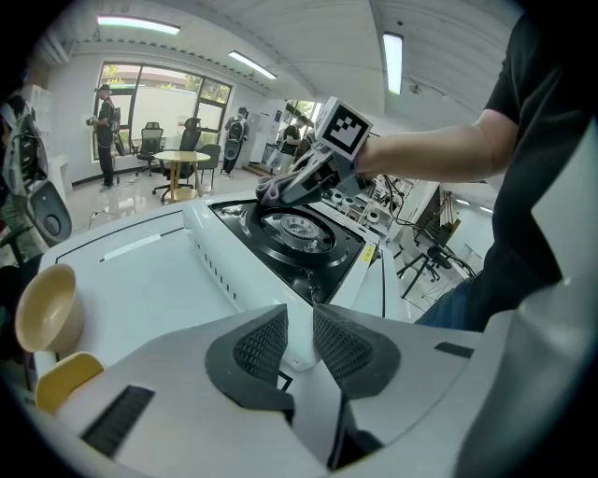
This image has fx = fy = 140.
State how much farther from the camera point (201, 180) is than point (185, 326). 2.30 metres
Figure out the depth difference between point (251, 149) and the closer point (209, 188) 2.04 metres
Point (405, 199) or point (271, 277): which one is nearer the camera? Point (271, 277)
